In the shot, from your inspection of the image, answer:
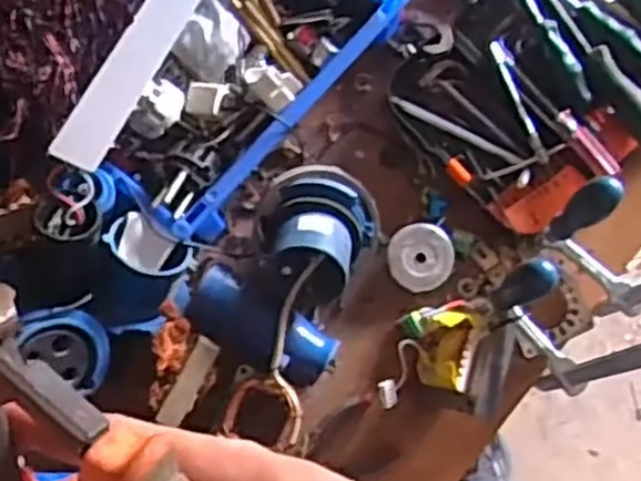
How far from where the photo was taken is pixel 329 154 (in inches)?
31.86

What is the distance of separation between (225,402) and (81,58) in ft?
1.049

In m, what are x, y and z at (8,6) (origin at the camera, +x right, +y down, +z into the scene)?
(-0.247, -0.187, 0.676)

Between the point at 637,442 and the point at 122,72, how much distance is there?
117.6cm

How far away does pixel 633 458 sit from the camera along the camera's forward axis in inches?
56.81

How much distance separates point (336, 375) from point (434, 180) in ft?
0.702

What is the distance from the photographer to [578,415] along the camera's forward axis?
1504mm

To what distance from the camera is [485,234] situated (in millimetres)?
795

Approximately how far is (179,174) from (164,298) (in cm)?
10.7

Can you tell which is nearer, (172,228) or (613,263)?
(172,228)

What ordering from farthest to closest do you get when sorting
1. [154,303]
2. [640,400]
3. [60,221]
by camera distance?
[640,400]
[154,303]
[60,221]

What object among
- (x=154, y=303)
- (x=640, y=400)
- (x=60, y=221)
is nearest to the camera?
(x=60, y=221)

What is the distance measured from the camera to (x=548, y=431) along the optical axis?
1.542m

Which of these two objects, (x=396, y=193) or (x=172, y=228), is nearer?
(x=172, y=228)

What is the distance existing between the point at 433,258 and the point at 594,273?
0.149 metres

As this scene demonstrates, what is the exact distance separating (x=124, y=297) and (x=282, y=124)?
7.93 inches

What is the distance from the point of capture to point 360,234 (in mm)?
739

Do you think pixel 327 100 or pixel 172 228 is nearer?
pixel 172 228

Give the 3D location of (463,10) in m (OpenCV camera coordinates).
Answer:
(0.145, -0.233, 0.823)

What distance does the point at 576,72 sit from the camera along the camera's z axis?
0.780 meters

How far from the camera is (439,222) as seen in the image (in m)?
0.793

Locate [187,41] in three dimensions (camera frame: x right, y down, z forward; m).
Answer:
(-0.119, -0.181, 0.758)

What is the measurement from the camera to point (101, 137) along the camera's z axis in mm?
645
